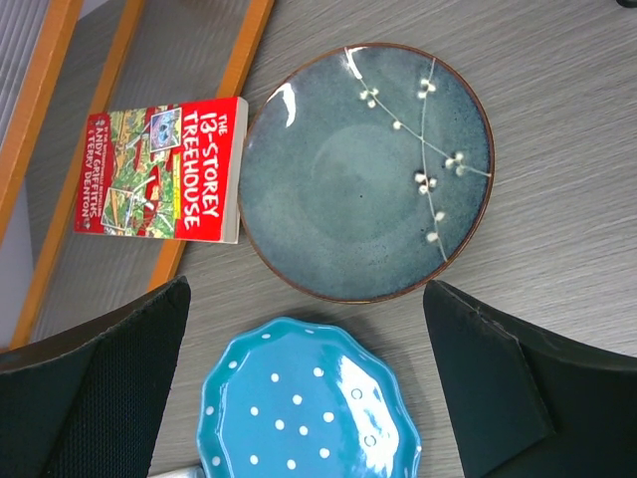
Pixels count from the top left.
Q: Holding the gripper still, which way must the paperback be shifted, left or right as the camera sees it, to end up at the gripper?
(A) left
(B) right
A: B
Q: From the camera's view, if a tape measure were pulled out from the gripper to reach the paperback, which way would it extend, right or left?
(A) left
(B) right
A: A
